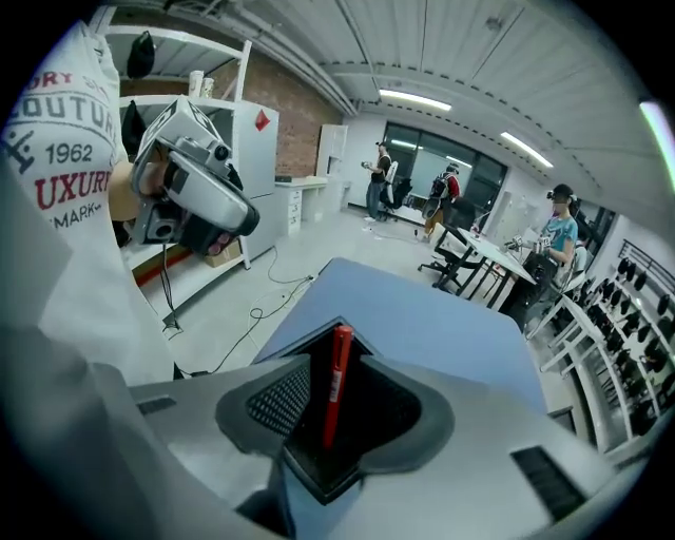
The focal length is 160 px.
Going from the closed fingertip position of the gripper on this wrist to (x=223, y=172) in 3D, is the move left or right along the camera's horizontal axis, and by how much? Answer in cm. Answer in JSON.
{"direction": "left", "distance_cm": 14.5}

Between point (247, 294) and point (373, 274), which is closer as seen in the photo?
point (373, 274)

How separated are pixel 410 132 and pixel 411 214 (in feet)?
6.806

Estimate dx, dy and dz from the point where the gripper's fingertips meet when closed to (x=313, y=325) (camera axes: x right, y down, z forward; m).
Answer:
(-0.032, 0.032, 0.149)

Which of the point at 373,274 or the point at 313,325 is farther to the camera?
the point at 373,274

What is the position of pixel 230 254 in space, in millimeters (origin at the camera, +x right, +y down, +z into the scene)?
(-960, -176, 1272)

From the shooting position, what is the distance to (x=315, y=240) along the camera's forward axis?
85.77 inches

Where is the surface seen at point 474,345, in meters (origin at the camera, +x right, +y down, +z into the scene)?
(0.282, 0.147, 0.253)

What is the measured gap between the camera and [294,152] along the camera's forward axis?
215.5 centimetres

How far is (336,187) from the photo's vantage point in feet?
9.488

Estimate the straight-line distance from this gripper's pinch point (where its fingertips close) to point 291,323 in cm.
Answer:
16.2

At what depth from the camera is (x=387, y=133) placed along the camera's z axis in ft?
9.836

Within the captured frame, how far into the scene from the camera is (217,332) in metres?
0.942

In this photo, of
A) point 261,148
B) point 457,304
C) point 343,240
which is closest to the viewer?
point 457,304

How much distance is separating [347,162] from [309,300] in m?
4.314

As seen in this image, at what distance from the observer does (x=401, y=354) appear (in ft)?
0.758

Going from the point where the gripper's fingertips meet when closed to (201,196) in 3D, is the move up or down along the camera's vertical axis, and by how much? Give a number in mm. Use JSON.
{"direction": "up", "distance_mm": 111}

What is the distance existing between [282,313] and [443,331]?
1122mm

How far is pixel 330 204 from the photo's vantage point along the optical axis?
10.116 ft

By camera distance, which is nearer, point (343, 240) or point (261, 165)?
point (261, 165)

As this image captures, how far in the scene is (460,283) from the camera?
1957mm

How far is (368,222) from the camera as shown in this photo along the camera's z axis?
3.273 meters

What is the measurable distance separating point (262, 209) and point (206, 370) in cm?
143.2

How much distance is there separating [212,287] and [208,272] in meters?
0.197

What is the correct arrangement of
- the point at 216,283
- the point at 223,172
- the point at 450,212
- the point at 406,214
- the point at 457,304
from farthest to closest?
1. the point at 406,214
2. the point at 450,212
3. the point at 216,283
4. the point at 457,304
5. the point at 223,172

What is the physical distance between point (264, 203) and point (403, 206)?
3608 mm

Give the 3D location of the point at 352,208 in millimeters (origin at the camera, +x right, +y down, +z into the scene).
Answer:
(395, -1685, 3884)
